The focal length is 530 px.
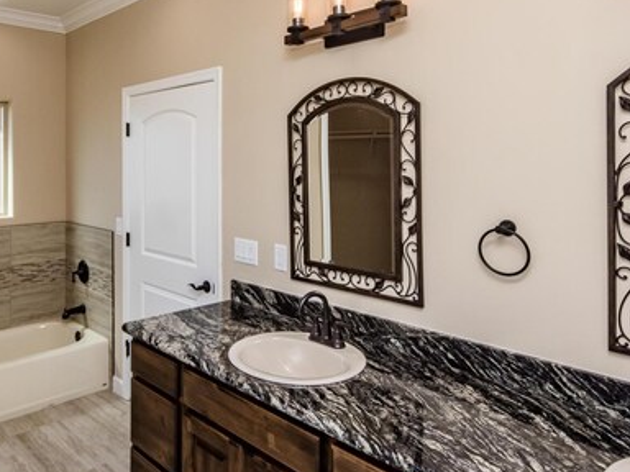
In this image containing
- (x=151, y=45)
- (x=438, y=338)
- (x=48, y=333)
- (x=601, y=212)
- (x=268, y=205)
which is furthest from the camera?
(x=48, y=333)

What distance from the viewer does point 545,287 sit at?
1.73 meters

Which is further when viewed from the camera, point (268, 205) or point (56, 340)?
point (56, 340)

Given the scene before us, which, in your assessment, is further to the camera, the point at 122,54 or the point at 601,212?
the point at 122,54

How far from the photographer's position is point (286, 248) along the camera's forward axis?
2.42 m

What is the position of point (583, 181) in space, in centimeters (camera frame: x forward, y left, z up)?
(164, -76, 16)

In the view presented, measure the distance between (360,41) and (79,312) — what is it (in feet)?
9.80

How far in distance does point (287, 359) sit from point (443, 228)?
2.49 ft

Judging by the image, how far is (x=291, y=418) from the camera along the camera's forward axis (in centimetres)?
156

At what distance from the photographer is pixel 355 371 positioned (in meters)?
1.81

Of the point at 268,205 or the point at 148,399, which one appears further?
the point at 268,205

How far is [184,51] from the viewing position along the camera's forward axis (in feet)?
9.31

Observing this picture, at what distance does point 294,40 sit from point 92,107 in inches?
81.3

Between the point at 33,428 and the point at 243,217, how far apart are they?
1.95 metres

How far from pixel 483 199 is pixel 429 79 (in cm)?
47

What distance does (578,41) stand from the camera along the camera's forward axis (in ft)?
5.32

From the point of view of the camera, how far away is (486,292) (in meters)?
1.86

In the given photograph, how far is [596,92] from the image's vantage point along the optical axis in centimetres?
160

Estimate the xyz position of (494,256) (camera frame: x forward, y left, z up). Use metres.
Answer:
(1.84, -0.57, -0.06)

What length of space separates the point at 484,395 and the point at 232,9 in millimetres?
2041

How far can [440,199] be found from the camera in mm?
1934

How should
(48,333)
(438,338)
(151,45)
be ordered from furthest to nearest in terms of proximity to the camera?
(48,333) → (151,45) → (438,338)

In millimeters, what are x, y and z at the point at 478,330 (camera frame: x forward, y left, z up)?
(1880, -530, -311)
